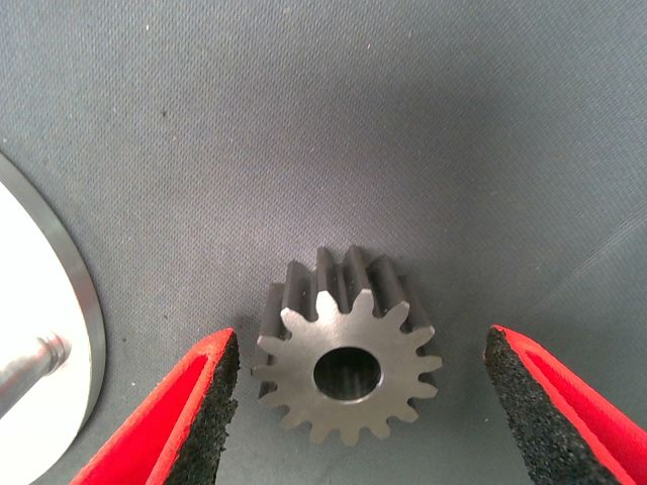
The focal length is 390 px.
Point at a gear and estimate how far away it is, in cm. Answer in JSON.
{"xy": [345, 327], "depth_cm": 7.9}
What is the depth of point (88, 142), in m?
0.089
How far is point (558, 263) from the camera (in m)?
0.103
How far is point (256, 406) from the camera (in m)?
0.118
